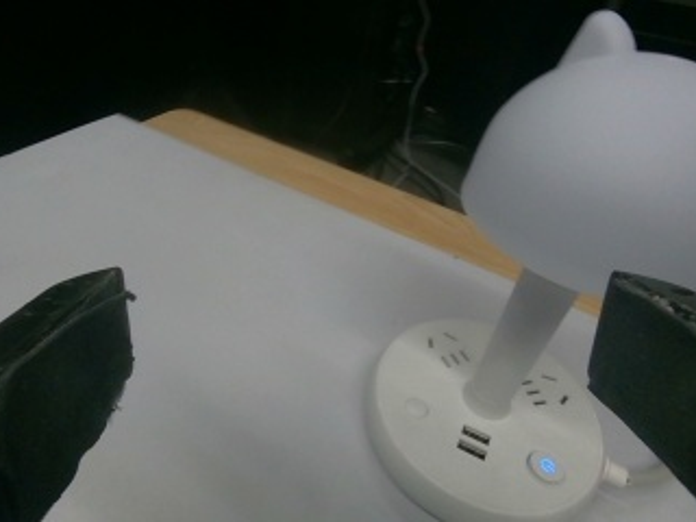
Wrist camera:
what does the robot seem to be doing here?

it looks like the gripper is open and reaching toward the white lamp, maybe to press something on it or grab it.

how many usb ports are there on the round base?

there are two usb ports on it.

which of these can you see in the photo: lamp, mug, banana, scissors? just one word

lamp

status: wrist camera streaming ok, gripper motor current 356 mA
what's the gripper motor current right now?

the gripper motor current is 356 mA.

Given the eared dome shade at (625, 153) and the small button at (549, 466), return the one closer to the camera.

the eared dome shade

